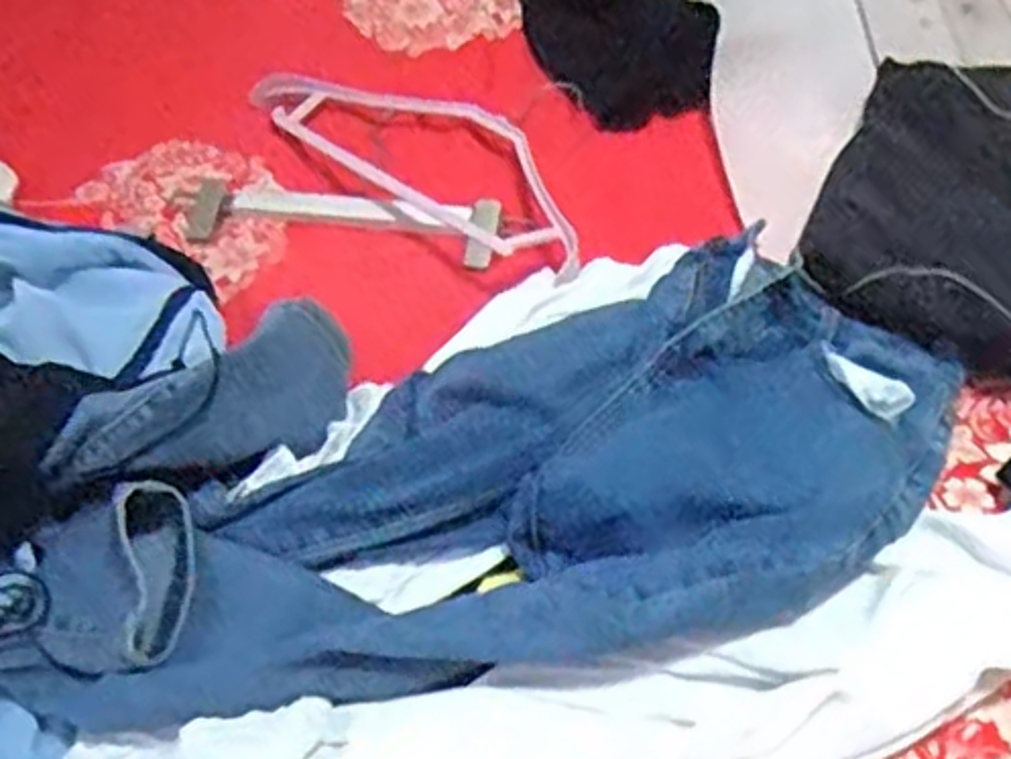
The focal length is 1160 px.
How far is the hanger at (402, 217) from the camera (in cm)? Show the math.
Opposite edges: (180, 209), (566, 220)
Actual size ≈ 31.8 cm
Size in pixels = √((566 − 180)² + (220 − 209)²) = 386 px
Depth = focal length × actual size ÷ size in pixels = 1160 × 31.8 ÷ 386 = 95.6 cm
